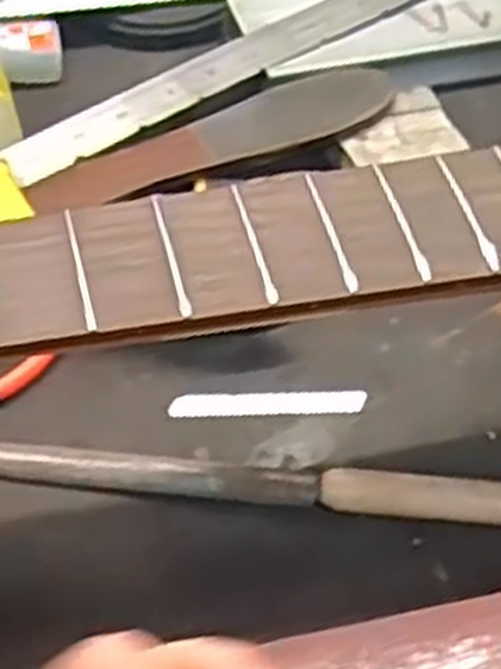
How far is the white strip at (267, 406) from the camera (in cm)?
43.6
